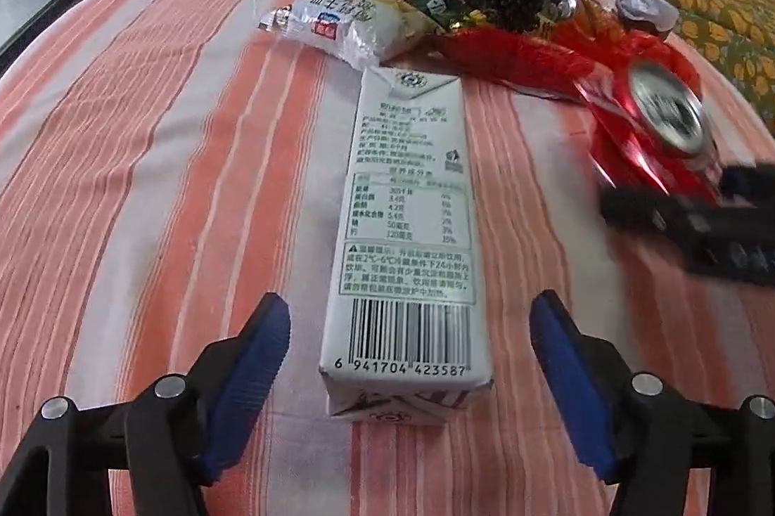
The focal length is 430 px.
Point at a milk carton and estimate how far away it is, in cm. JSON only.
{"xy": [406, 231], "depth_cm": 11.5}
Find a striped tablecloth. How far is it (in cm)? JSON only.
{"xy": [131, 161], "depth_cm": 17.5}
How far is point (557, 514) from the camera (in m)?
0.106
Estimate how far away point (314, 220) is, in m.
0.171
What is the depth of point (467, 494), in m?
0.110
